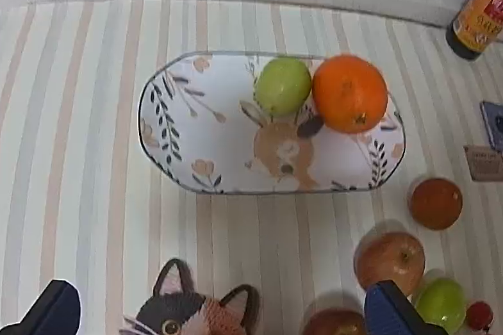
> So if the deer-patterned oval plate at pixel (x=204, y=132) were to go to where the green apple at pixel (x=282, y=86) is, what's that move in the camera's left/right, up/down and forward/back? Measure in metres. Count right and down and forward as positive. Answer in JSON.
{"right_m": 0.074, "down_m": -0.042, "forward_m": -0.026}
> Is the green apple at pixel (x=282, y=86) too wide for a 0.12 metres grip? Answer in JSON.
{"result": false}
